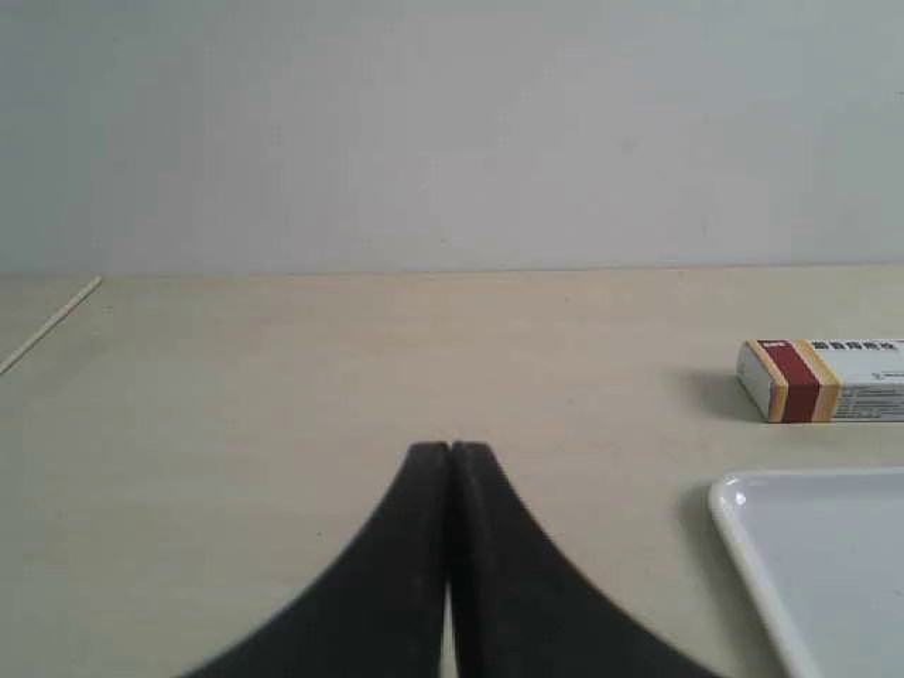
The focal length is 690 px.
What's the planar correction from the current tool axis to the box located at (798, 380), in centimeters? Move the gripper 22.5 centimeters right and 13.2 centimeters down.
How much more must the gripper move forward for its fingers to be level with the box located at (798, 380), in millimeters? About 310 millimeters, forward only.
